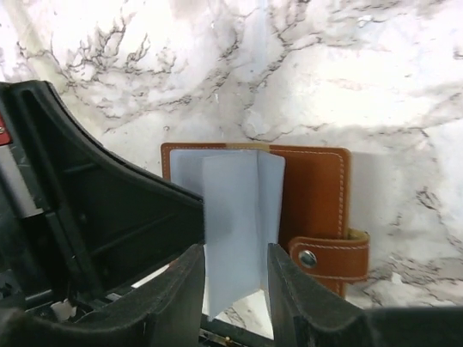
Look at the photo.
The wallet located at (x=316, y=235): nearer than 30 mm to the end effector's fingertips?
No

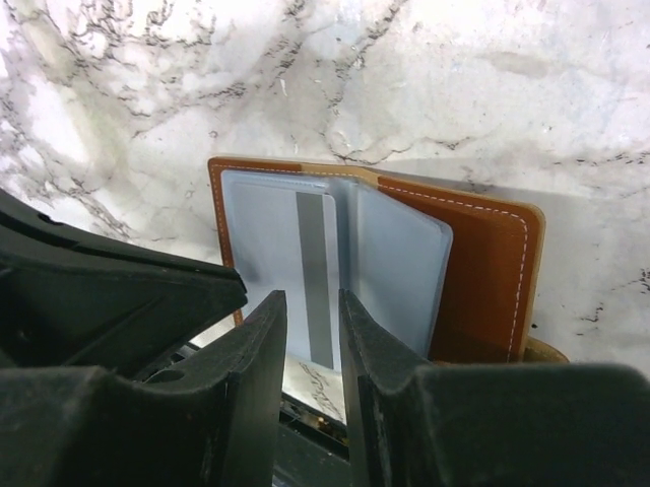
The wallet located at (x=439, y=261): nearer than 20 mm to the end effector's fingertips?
No

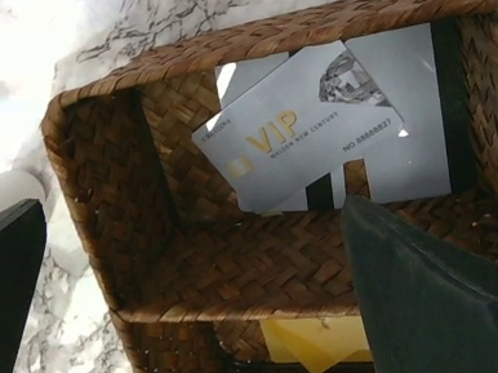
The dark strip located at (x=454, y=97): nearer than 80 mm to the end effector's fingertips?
No

